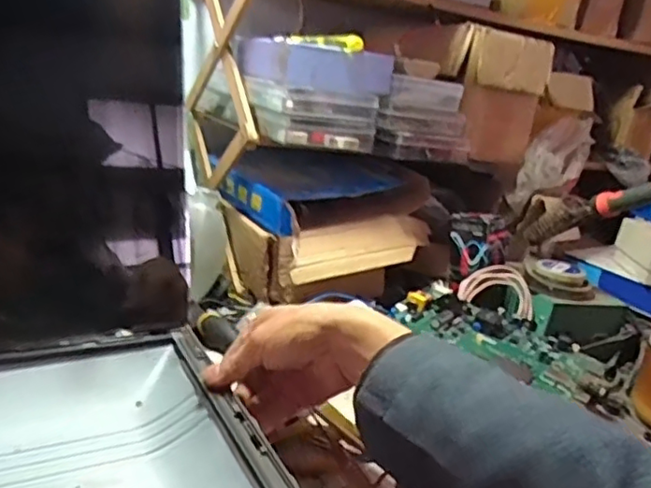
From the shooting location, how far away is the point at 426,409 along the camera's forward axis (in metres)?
0.37

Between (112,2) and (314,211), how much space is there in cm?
167.2

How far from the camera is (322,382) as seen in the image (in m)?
0.47

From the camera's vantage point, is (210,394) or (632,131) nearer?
(210,394)

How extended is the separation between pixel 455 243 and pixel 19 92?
5.671ft

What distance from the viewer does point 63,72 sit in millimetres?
2046

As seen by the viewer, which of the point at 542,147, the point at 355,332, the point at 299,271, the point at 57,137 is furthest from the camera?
the point at 57,137

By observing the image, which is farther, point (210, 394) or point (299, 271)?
point (299, 271)

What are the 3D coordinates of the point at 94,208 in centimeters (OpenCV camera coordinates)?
(-78.4, -11.9, 211.4)

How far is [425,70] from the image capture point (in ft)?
2.31

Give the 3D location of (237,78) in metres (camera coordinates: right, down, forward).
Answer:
(-0.104, -0.195, 0.734)

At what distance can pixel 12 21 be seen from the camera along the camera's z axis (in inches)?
75.28

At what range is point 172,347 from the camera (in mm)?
554

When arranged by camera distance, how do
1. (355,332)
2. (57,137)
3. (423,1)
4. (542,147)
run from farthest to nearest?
(57,137) > (542,147) > (423,1) > (355,332)

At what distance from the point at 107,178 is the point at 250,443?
1897mm

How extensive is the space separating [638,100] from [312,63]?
2.137 feet

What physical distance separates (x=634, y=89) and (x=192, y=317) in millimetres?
795

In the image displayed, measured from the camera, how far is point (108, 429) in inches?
19.30

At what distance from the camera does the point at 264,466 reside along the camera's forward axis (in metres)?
0.42

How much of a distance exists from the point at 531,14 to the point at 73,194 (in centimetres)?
165.6

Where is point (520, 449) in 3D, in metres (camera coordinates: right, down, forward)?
(0.100, 0.105, 0.318)

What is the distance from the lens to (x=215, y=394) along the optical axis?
0.49 meters

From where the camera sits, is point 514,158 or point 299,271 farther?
point 514,158
